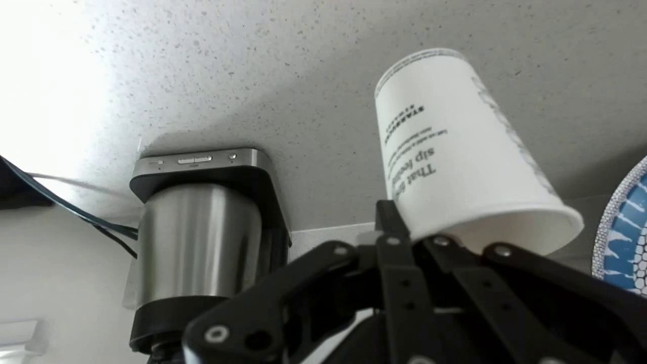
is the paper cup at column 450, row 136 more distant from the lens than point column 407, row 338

yep

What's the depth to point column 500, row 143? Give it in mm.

148 millimeters, roughly.

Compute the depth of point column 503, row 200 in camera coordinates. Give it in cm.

Its depth is about 12.9 centimeters.

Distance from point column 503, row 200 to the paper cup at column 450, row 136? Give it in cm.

About 3.5 centimeters apart.

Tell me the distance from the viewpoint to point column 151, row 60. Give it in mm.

Approximately 349 millimeters.

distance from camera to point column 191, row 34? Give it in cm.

Close to 33.0 centimeters.

